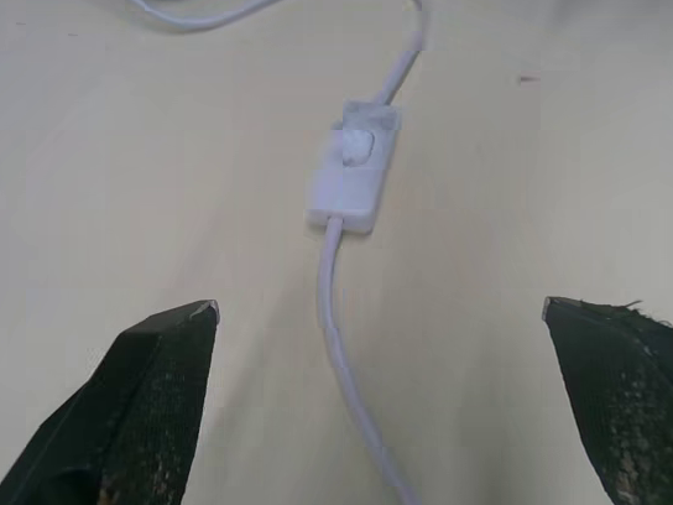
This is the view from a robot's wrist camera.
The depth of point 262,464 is 15 cm.
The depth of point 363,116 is 22 cm.
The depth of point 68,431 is 6 cm.
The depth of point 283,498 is 14 cm.
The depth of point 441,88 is 23 cm.
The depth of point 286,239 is 19 cm.
